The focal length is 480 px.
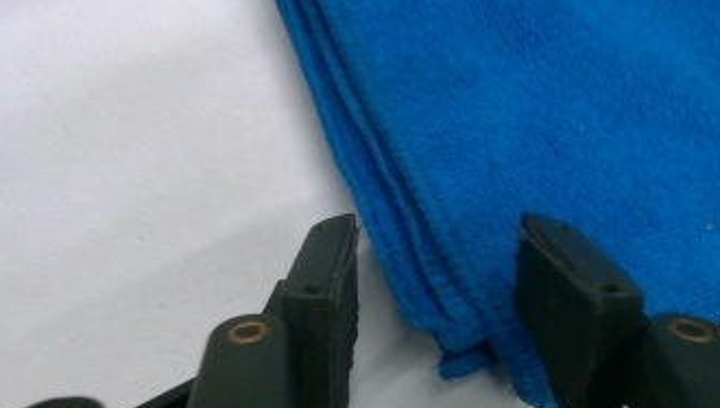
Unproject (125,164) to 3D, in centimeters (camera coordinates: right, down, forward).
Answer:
(-6.2, -1.0, 12.9)

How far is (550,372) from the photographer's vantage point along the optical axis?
78mm

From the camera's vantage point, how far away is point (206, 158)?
0.132 m

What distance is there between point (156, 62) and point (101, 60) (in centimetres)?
1.5

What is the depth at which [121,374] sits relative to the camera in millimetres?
108

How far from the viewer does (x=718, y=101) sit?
141 mm

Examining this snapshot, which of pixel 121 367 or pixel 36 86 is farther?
pixel 36 86

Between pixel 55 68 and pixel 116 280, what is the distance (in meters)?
0.066

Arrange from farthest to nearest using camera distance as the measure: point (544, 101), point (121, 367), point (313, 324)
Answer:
point (544, 101)
point (121, 367)
point (313, 324)

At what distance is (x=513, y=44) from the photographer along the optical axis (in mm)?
140

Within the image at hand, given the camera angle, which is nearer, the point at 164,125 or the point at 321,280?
the point at 321,280

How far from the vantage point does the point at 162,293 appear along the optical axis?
0.382 ft

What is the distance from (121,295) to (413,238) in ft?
0.234

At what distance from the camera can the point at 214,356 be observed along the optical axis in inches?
2.41

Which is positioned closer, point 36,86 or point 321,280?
point 321,280

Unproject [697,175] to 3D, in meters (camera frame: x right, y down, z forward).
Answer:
(0.095, -0.008, 0.127)

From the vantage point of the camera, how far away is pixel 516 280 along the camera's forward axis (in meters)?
0.093

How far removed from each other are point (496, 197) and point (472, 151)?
0.014m

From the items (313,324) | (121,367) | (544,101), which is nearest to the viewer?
(313,324)

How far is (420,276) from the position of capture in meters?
0.099

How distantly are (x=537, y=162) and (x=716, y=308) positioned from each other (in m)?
0.055

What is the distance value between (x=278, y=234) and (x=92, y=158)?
5.3 cm

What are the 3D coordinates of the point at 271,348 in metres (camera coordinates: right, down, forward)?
(-0.012, 0.019, 0.063)
